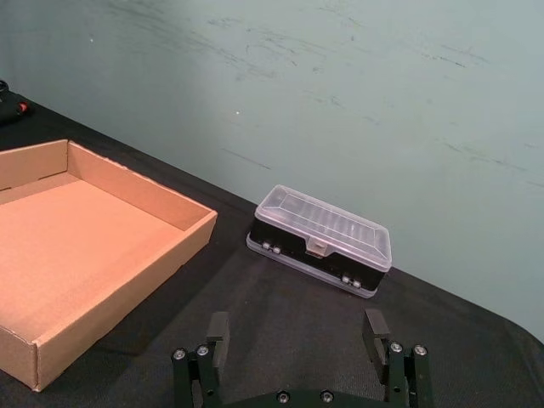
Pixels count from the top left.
* **true distance the surface at x=104, y=23 to the surface at x=83, y=308:** 784 mm
* **sensor-to-surface at x=449, y=317 distance:** 391 mm
* **depth offset the surface at x=104, y=23 relative to the surface at x=373, y=107:** 132 mm
* **depth reading for the surface at x=339, y=267:** 360 mm
* **distance from the surface at x=93, y=339 to the surface at x=339, y=267:** 237 mm
